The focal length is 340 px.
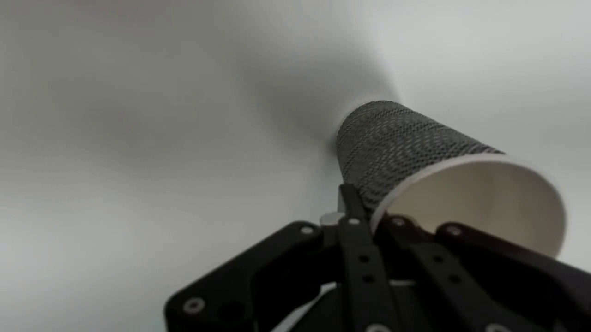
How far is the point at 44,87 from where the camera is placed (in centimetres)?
22.3

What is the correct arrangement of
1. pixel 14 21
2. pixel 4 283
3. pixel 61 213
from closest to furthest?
pixel 14 21 → pixel 61 213 → pixel 4 283

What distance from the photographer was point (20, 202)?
0.853 ft

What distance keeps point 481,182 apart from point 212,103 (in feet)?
0.589

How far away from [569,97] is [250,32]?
248 millimetres

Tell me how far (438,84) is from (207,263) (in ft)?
0.797

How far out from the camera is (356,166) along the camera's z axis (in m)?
0.181

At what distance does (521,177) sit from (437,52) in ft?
0.361

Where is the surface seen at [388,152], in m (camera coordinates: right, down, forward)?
(0.043, -0.007, 0.161)

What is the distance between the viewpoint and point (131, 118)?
0.238 metres

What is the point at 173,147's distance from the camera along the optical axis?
9.88 inches

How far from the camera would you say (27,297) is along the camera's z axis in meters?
0.303

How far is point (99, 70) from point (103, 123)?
3.7 centimetres

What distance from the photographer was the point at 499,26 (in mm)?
233

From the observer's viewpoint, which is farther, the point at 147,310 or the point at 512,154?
the point at 147,310

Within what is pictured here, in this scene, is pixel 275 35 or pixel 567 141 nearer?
pixel 275 35

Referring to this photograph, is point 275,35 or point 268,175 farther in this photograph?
point 268,175

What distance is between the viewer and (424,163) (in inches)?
5.44

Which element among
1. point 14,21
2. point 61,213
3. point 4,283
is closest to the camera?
point 14,21

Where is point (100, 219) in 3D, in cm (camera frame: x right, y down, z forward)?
(-15.9, 4.2, 27.4)

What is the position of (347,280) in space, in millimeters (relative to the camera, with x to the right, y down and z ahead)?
(13, 30, 89)

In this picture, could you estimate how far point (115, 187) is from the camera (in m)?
0.262

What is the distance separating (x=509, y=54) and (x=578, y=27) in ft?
0.163
